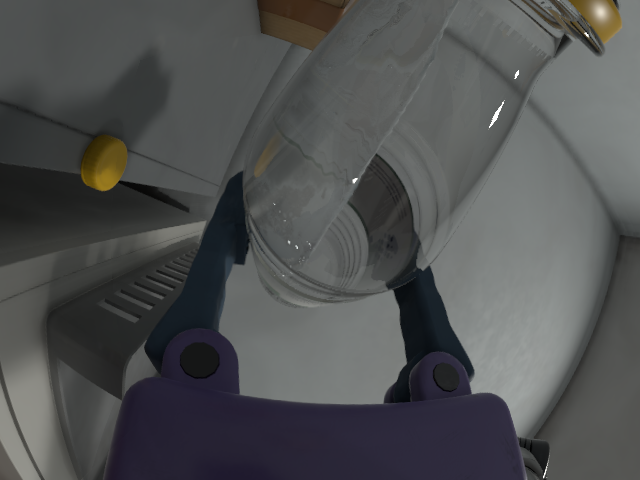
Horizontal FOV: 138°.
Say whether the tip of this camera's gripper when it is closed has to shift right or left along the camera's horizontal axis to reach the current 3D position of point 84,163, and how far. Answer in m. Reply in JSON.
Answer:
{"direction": "left", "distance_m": 0.125}

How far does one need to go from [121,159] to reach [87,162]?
24mm

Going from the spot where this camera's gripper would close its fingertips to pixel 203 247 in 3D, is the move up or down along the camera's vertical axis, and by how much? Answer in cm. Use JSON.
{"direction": "down", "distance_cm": 1.7}

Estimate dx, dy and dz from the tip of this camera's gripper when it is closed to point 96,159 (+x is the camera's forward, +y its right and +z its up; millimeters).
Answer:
(-36, -116, 27)

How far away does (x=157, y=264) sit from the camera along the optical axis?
0.810ft

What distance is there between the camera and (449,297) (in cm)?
58.9

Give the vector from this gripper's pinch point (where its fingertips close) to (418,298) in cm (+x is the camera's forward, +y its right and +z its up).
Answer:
(-4.5, 3.6, -3.6)

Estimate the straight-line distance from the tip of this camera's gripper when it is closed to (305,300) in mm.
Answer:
57

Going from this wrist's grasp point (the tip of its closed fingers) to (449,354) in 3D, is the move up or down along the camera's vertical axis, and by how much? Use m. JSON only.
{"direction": "down", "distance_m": 0.049}

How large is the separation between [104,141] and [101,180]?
0.02 meters

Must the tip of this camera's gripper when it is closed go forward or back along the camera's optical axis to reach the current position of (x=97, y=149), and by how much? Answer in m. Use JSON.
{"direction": "back", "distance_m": 0.036}

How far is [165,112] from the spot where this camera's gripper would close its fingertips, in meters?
0.15

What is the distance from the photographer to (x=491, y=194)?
0.58 metres

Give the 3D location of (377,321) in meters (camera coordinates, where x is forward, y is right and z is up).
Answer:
(0.561, 0.127, -0.181)

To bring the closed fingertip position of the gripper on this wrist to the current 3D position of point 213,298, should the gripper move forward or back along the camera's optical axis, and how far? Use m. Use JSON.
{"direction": "back", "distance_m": 0.065}

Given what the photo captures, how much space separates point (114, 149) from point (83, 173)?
0.073 feet

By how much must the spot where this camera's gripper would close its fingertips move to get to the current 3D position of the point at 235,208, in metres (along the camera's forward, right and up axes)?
(-0.034, -0.033, -0.002)

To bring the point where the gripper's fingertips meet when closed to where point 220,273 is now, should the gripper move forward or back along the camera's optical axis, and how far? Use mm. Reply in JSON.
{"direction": "back", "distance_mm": 58}

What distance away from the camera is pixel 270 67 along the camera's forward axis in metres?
0.40

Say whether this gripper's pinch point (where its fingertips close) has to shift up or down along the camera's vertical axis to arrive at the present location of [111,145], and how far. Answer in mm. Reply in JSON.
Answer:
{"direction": "up", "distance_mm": 36}
